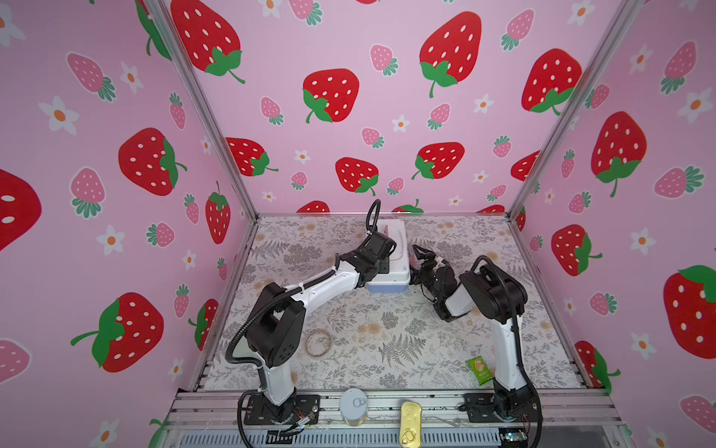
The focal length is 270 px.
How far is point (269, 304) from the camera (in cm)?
44.4
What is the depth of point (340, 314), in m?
0.94
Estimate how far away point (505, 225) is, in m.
1.21
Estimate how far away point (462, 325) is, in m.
0.91
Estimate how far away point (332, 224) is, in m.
1.21
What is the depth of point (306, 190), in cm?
117.5
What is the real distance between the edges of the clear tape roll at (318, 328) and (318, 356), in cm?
8.3
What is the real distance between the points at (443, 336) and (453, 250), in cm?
37.0
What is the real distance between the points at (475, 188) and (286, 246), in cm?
84.0
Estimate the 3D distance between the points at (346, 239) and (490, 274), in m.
0.62
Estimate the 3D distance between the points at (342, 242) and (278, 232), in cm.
28.7
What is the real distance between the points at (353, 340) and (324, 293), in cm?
39.5
